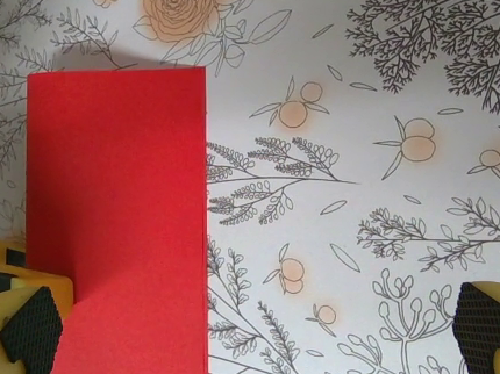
Tell me whether the red paper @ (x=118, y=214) is left or right of the end effector.
A. right
B. left
B.
Advance the TCP 20 cm along its approach direction: would it remain short of the red paper?
A. No
B. Yes
A.
